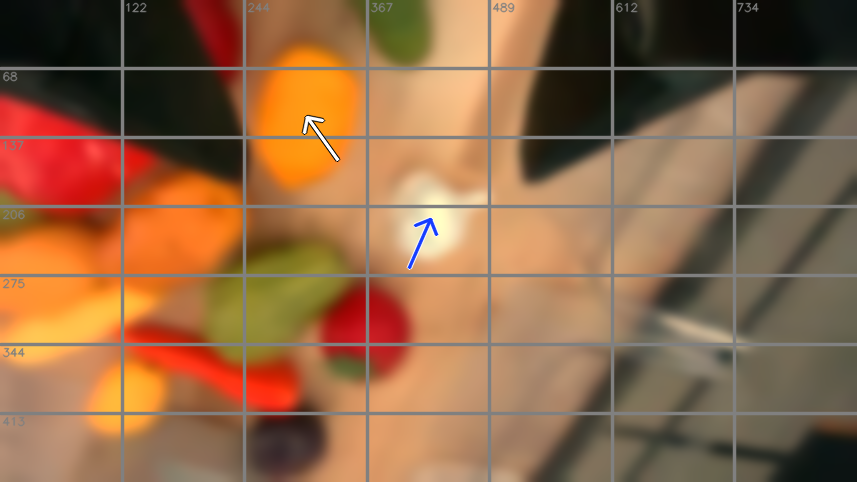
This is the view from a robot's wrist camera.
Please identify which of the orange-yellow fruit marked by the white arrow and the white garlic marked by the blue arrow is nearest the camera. orange-yellow fruit
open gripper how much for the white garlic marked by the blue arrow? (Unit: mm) 51
